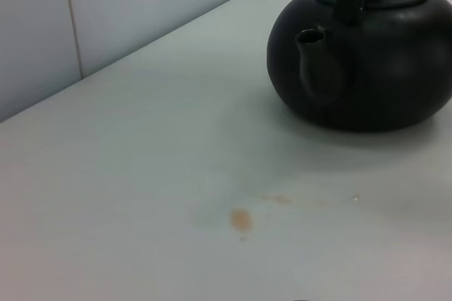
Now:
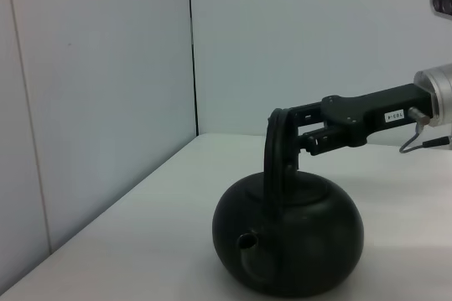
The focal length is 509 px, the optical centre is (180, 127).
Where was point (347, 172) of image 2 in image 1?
hidden
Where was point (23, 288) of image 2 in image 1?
[47, 106]
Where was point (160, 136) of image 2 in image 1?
out of view
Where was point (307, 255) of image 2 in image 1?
[389, 72]
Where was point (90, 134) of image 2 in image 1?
out of view
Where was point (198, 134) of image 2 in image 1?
out of view
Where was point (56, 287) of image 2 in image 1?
[83, 108]
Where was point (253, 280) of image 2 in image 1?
[314, 104]
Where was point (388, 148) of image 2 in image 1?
out of view
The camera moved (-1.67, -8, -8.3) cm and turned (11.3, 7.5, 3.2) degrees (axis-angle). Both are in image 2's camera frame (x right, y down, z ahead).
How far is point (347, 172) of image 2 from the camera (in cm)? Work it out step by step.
Same point in image 1: hidden, so can't triangulate
Depth ≈ 70.0 cm
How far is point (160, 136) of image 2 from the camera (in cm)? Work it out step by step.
Same point in image 1: out of view, so can't triangulate
Depth ≈ 77.1 cm
